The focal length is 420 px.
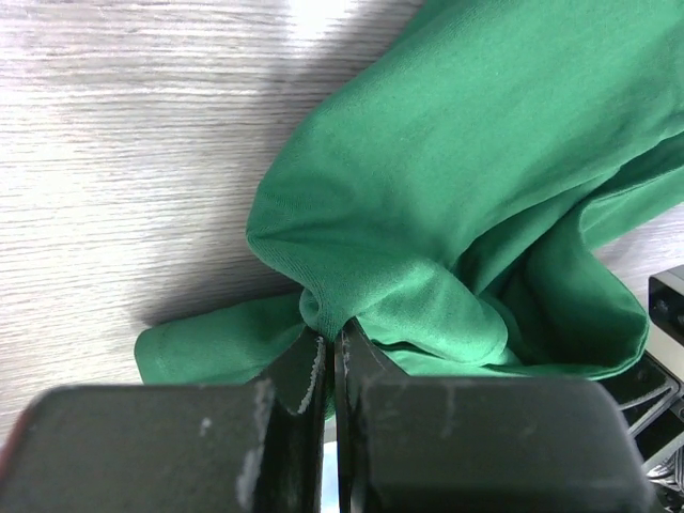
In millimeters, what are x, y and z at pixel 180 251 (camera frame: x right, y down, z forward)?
(-69, -3, 178)

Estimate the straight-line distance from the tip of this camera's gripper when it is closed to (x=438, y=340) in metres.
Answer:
0.057

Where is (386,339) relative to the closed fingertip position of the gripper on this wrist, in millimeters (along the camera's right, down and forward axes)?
(21, 15, 24)

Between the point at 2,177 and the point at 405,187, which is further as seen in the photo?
the point at 405,187

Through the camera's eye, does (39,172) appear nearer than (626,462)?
No

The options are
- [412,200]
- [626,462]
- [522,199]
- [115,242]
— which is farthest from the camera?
[522,199]

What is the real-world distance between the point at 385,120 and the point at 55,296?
154 millimetres

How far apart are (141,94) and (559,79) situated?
15.3 cm

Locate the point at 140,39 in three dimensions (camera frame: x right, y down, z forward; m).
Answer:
(-0.056, -0.061, 0.115)

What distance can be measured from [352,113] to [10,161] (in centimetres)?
11.0

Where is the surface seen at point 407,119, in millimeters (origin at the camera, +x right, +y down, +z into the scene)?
(24, -52, 154)

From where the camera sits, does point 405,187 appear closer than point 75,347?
Yes

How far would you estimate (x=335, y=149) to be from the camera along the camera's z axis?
15.3 centimetres

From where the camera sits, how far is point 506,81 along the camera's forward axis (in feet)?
0.513

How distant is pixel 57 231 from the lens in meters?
0.152

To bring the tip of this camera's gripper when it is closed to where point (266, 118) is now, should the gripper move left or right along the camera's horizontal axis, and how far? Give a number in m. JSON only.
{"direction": "left", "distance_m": 0.023}

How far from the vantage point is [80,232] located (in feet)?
0.511

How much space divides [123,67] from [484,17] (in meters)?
0.111

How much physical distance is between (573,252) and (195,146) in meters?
0.198

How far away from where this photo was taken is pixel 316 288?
133 millimetres

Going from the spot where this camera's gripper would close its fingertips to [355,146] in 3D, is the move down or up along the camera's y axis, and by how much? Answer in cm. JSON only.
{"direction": "up", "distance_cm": 6.0}

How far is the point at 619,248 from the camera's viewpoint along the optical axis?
0.300 m

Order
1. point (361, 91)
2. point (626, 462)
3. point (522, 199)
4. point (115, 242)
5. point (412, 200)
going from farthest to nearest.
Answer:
point (522, 199) → point (412, 200) → point (115, 242) → point (361, 91) → point (626, 462)

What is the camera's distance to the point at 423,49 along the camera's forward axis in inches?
5.32

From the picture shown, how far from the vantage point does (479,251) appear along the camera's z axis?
8.98 inches

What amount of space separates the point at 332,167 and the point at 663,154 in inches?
6.75

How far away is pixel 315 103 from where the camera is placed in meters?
0.145
